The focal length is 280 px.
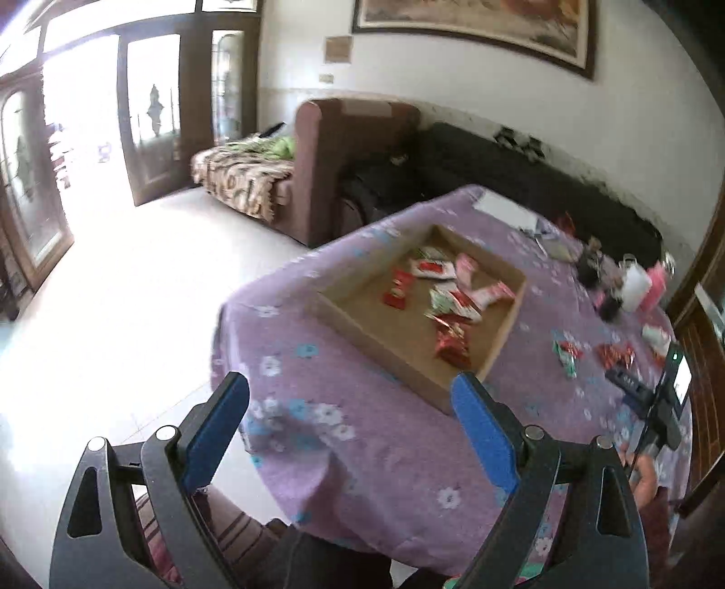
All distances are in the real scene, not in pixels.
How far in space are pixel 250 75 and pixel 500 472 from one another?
3640mm

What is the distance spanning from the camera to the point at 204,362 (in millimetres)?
1074

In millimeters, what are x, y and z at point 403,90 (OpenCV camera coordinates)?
(416, -1606, 1704)

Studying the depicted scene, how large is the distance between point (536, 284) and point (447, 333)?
30.1 centimetres

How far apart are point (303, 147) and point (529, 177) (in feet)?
4.32

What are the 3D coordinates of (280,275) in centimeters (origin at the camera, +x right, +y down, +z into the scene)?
(-9.6, -3.1, 38.4)

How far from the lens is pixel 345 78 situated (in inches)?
75.84

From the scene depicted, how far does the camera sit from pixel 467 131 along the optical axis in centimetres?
149.1

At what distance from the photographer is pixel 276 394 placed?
0.27m

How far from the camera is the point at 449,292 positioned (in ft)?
1.28

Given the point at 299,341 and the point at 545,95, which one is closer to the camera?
the point at 299,341

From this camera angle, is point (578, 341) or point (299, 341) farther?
point (578, 341)

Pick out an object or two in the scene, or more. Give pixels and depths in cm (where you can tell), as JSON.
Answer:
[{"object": "table", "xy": [363, 476], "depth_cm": 21.6}, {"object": "shallow cardboard box", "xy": [358, 317]}]

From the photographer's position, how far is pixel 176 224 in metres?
1.85

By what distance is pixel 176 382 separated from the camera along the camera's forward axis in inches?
38.54

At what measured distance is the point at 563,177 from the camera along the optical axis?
3.909 feet

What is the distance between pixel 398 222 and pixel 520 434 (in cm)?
51.5

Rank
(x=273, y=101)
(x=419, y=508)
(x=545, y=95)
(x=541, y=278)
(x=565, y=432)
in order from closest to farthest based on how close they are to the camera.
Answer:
1. (x=419, y=508)
2. (x=565, y=432)
3. (x=541, y=278)
4. (x=545, y=95)
5. (x=273, y=101)
